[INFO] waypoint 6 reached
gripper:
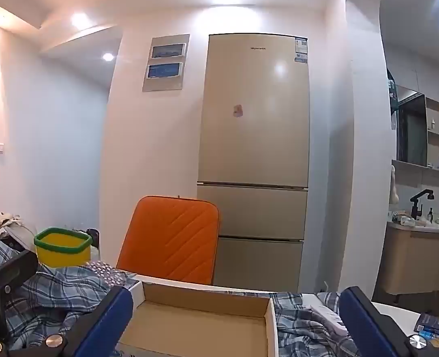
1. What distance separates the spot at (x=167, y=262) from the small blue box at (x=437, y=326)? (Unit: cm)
Around 74cm
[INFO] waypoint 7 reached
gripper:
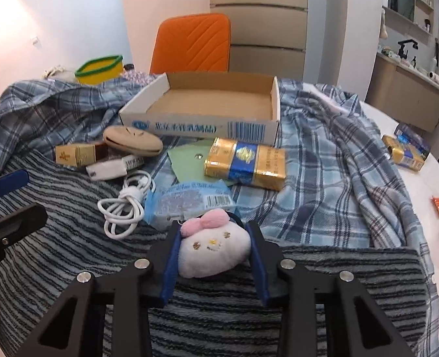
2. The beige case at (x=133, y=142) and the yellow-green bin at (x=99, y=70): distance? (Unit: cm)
Around 36cm
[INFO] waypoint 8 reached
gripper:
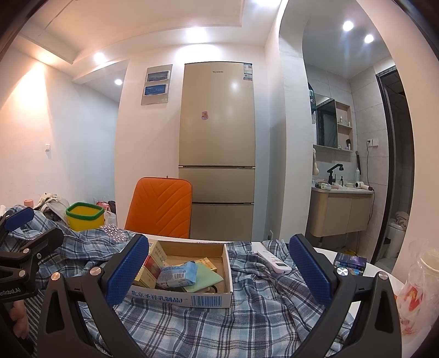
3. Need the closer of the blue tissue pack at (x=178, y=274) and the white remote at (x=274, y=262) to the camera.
The blue tissue pack
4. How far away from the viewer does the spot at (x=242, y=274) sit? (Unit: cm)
Around 34cm
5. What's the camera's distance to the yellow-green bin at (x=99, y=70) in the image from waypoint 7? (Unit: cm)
Around 39cm
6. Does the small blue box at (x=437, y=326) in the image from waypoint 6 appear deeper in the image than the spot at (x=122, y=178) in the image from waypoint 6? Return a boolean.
False
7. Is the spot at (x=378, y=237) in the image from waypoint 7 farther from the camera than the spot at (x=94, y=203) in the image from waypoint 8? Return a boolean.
False
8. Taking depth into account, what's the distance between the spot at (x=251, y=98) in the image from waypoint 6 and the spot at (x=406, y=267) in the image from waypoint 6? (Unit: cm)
Around 126cm
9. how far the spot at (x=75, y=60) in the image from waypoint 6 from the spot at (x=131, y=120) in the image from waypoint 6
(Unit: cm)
Around 167cm
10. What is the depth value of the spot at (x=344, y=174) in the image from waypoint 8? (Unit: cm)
Around 159cm
